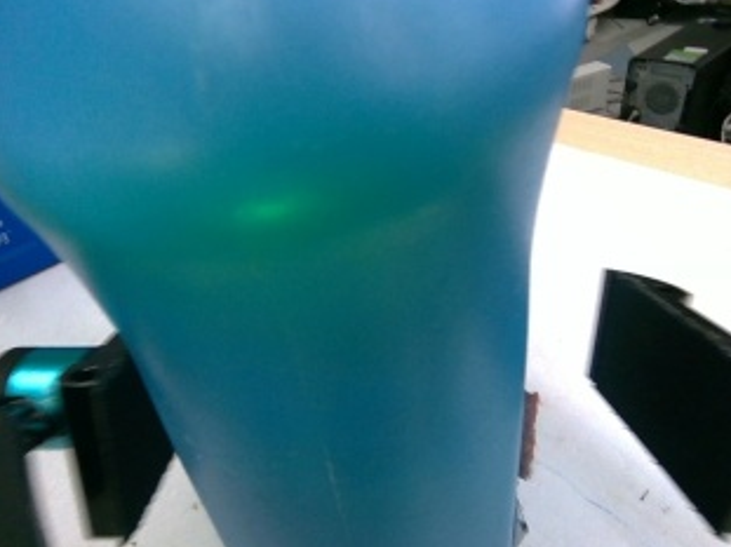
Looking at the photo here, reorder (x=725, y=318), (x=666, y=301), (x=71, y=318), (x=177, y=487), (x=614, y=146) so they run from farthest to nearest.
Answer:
(x=614, y=146) → (x=71, y=318) → (x=725, y=318) → (x=177, y=487) → (x=666, y=301)

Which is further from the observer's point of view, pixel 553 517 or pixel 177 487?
pixel 177 487

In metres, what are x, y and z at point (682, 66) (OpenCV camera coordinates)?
(0.732, -0.478, 1.198)

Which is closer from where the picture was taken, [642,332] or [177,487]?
[642,332]

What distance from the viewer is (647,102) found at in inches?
51.36

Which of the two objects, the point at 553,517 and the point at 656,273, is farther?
the point at 656,273

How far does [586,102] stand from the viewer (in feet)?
5.463

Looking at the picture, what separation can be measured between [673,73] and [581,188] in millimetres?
1177

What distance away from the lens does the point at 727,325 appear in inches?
8.21

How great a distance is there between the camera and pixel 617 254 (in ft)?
0.821

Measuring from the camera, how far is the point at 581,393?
193mm

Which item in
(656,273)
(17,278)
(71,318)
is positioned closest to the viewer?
(656,273)

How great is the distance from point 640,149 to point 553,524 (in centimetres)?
29.2

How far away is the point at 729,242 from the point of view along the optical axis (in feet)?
0.805

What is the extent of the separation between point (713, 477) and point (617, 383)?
0.025 m

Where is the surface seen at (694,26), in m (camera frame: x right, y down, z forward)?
(0.870, -0.654, 1.373)

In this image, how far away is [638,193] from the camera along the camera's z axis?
0.942ft

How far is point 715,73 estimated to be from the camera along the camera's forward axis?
123.4 centimetres

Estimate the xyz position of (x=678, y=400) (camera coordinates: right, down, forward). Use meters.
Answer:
(0.048, 0.020, 0.081)

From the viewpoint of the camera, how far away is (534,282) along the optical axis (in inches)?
9.55

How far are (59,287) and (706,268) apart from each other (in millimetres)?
337

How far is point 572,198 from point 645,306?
0.221 meters
